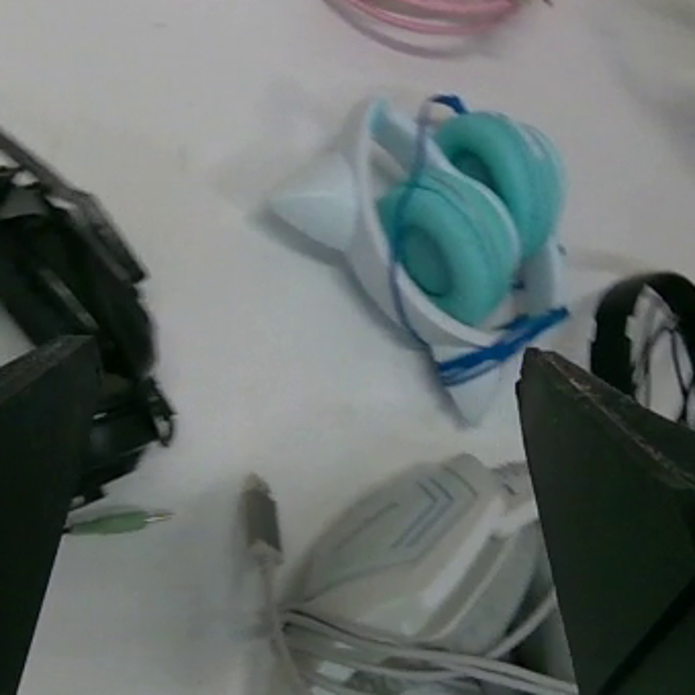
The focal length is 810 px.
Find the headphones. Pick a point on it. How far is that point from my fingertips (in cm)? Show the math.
Where the fingertips would meet: at (302, 360), depth: about 14.9 cm
Headphones: at (450, 244), depth: about 39.6 cm
Ahead = object depth - fingertip depth = 39.6 - 14.9 = 24.7 cm
Right of the fingertips: about 6.3 cm
Down from the fingertips: about -3.0 cm
Distance = sqrt(ahead^2 + right^2 + down^2) = sqrt(24.7^2 + 6.3^2 + (-3.0)^2) = 25.7 cm
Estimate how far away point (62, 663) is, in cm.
33.4
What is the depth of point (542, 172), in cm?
43.3
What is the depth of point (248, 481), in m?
0.393
